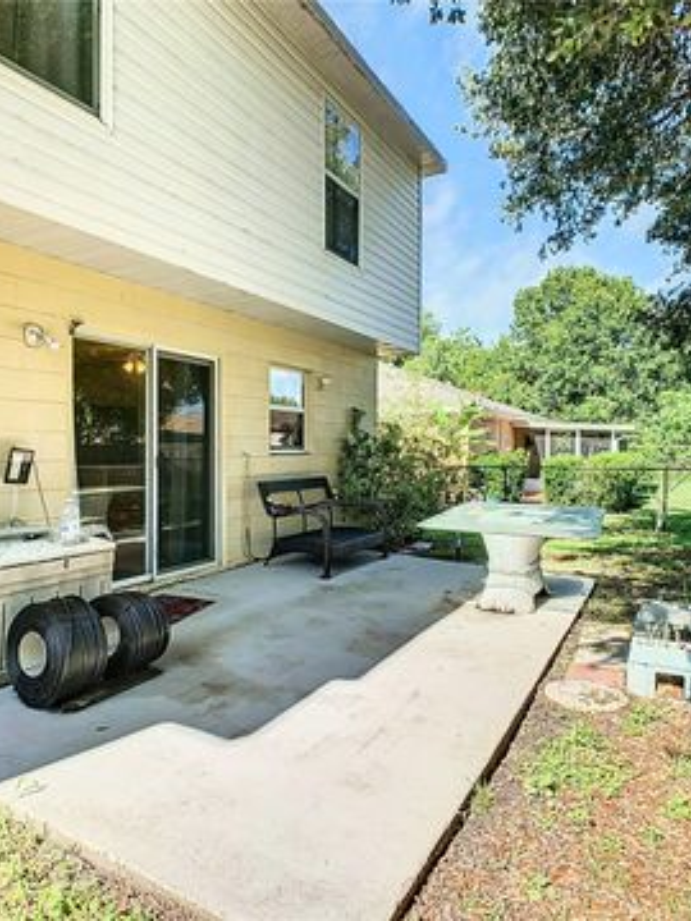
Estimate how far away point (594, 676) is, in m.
3.95
